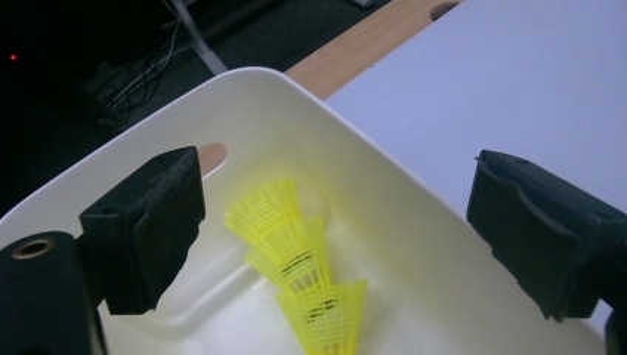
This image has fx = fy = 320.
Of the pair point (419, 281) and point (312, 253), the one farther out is point (312, 253).
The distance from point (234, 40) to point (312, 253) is 162.2 cm.
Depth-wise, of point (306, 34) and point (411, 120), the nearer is point (411, 120).
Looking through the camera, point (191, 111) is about 18.9 cm away.
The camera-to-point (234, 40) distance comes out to 161.4 cm.
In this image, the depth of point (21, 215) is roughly 16.7 cm.
